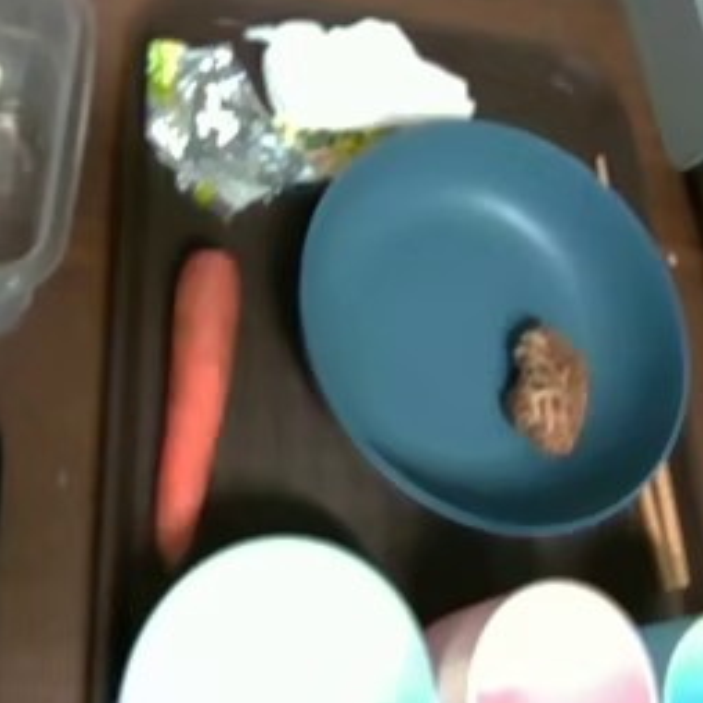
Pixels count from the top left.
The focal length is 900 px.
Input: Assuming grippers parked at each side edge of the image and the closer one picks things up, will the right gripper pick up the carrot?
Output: No.
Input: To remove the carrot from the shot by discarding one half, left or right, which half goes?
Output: Left.
